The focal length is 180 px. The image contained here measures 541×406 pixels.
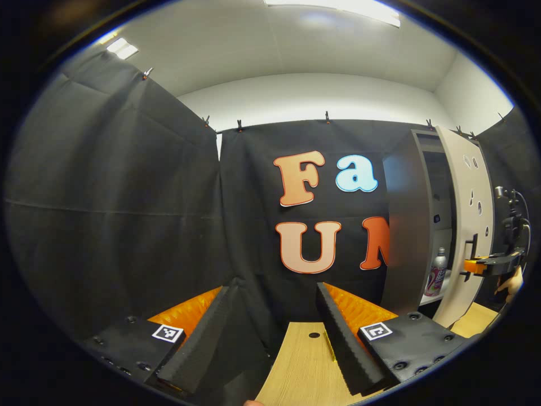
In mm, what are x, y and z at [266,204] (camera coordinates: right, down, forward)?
(-23, 12, 983)

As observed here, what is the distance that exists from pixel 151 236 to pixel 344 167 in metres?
0.97

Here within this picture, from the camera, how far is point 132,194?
1.596 ft

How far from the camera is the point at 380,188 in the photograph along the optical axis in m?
0.81

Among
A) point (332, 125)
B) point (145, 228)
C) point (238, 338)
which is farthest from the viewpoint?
point (332, 125)

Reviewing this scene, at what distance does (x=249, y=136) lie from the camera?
1085 millimetres

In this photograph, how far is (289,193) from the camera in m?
0.96

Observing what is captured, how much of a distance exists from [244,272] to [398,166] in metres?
0.93

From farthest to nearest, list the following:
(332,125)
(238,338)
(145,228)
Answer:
(332,125)
(238,338)
(145,228)

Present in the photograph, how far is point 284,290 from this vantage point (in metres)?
0.87

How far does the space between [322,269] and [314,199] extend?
0.41 metres

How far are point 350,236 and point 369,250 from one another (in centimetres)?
12.7

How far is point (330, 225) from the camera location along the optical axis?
851 mm

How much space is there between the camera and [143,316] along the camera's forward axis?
15.29 inches

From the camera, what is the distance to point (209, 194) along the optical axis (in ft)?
3.15

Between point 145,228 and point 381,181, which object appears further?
point 381,181

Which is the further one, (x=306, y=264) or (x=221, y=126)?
(x=221, y=126)

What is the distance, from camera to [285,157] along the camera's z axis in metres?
1.00

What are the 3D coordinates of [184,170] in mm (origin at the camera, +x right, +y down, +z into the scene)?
(-411, -177, 782)

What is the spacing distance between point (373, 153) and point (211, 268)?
113.0cm

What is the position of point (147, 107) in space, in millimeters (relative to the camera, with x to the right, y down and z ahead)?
(-515, -455, 518)

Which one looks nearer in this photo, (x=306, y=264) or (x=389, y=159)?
(x=389, y=159)

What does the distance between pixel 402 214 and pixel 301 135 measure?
76.8 centimetres
